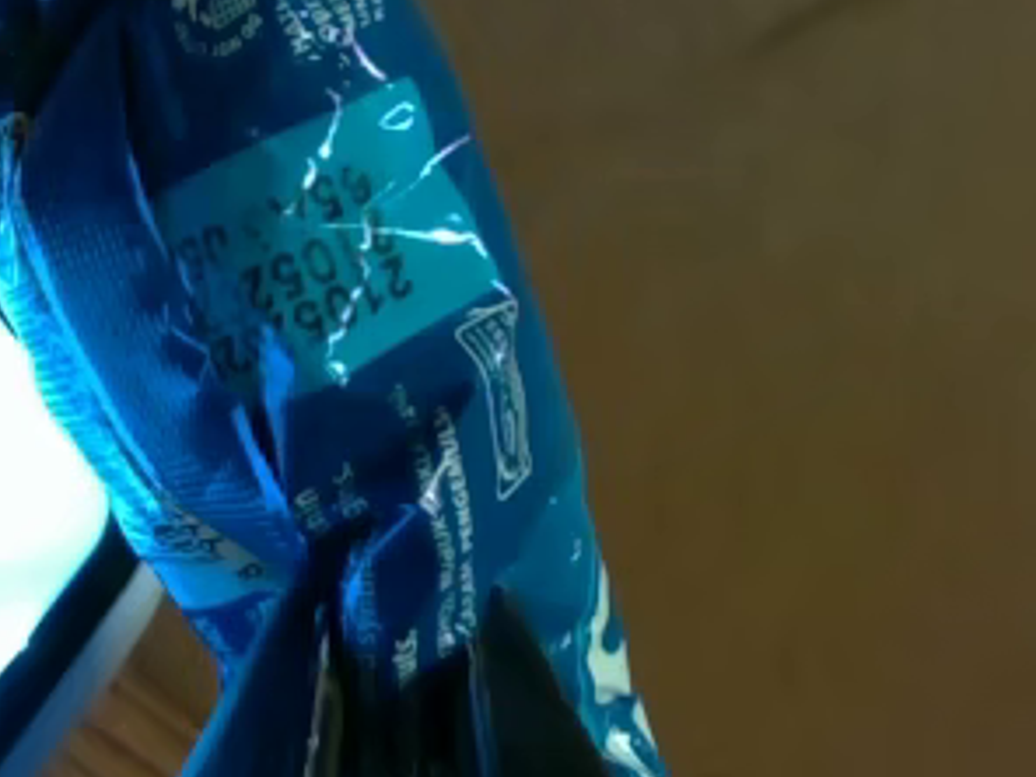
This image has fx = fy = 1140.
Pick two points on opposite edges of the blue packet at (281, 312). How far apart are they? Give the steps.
Real size ≈ 4.0 cm
Opposite edges: (45, 401), (504, 229)
Size in pixels = √((504 - 45)² + (401 - 229)²) = 490 px
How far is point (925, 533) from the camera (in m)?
0.232
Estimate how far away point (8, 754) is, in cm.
11.6
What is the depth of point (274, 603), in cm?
8.7
